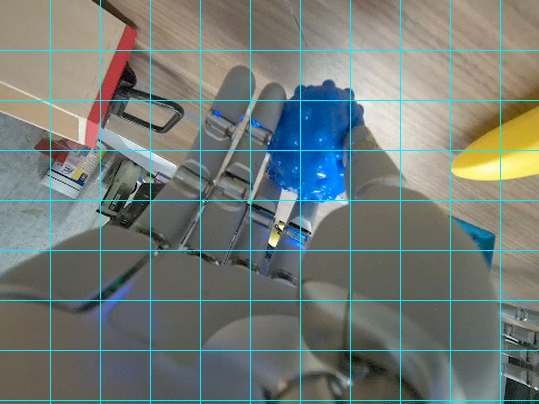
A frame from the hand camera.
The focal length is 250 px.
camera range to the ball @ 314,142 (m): 0.120
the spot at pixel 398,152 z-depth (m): 0.224
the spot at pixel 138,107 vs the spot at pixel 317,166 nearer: spot at pixel 317,166
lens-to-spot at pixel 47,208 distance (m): 1.030
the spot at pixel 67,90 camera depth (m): 0.207
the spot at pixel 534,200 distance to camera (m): 0.198
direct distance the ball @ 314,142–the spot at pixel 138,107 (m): 0.366
